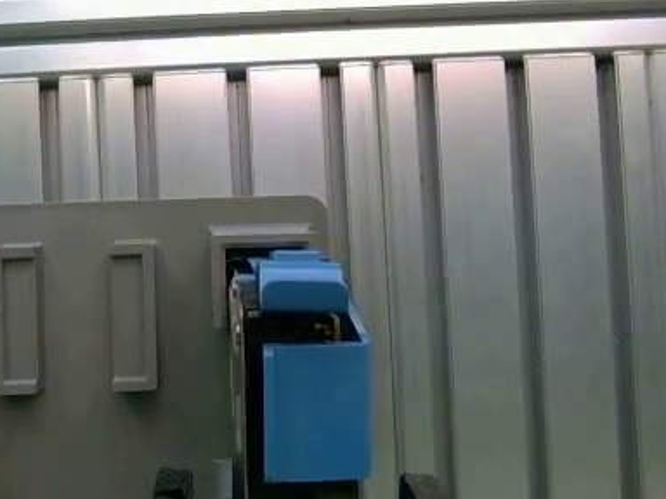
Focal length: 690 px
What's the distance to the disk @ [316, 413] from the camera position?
132 millimeters
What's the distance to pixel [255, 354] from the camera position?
132 millimeters
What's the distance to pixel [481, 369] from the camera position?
303 millimeters
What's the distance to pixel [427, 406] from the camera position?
301 millimeters
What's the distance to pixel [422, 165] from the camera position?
299 millimeters
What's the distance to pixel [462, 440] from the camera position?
303 millimeters
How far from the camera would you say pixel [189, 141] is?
281 millimeters
